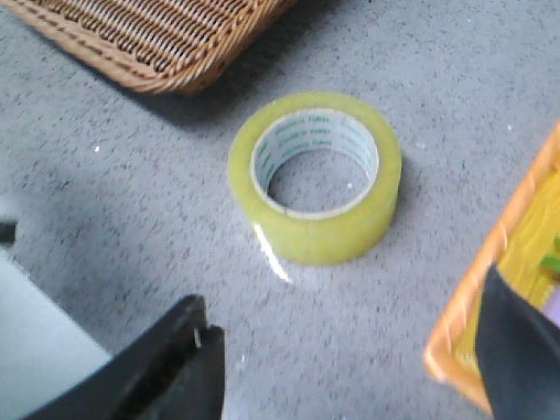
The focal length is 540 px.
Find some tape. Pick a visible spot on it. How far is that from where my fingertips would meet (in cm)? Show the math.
Where the fingertips would meet: at (348, 330), depth ≈ 11.7 cm
Tape: at (300, 122), depth ≈ 37.0 cm
Forward = object depth − fingertip depth = 37.0 − 11.7 = 25.3 cm
Right of the fingertips ≈ -2.7 cm
Down from the fingertips ≈ -7.2 cm
Straight-line distance = √(forward² + right² + down²) = √(25.3² + (-2.7)² + (-7.2)²) = 26.4 cm
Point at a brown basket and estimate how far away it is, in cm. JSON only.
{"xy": [155, 7], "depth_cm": 45.6}
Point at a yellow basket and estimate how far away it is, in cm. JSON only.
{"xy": [548, 207], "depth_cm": 32.3}
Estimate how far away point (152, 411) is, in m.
0.082
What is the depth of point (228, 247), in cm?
36.9
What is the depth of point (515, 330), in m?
0.093
